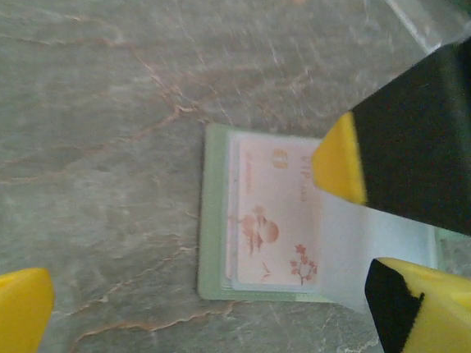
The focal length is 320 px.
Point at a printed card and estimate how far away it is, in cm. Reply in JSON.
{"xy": [274, 214], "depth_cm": 19.3}
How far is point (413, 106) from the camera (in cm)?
10.3
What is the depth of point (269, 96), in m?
0.232
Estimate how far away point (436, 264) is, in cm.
20.7
